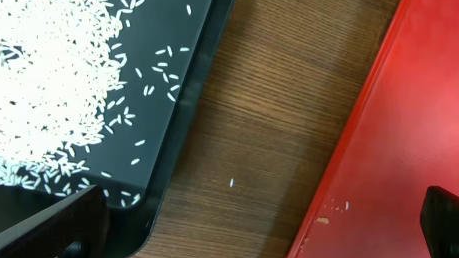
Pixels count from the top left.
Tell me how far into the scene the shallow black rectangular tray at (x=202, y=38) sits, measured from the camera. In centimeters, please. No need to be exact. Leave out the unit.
20
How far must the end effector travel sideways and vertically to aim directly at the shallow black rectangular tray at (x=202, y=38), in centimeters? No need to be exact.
4 to the left and 1 up
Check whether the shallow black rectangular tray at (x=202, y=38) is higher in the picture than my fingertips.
yes
